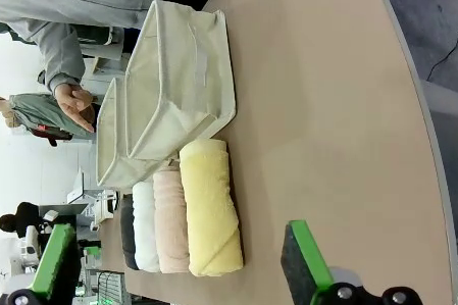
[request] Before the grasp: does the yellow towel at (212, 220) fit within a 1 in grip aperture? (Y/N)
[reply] N
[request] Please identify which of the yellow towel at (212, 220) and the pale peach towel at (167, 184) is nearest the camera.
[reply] the yellow towel
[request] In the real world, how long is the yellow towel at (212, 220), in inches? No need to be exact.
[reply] 8 in
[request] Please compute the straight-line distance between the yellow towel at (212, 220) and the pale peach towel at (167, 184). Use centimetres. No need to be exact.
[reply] 20 cm
